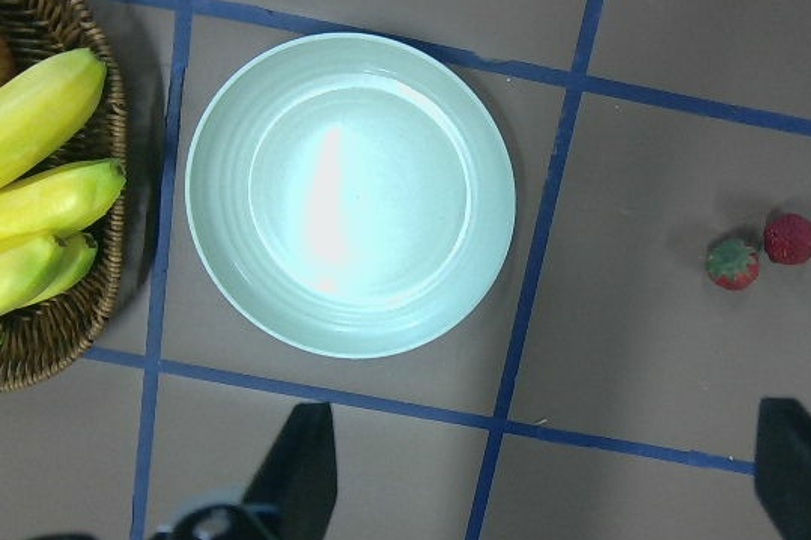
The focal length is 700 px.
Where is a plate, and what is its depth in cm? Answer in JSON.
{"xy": [349, 184], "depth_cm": 43.6}
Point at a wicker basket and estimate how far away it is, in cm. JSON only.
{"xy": [45, 18], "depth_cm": 40.5}
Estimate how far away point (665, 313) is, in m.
0.466
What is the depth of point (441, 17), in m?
0.419
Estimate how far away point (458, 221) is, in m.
0.440
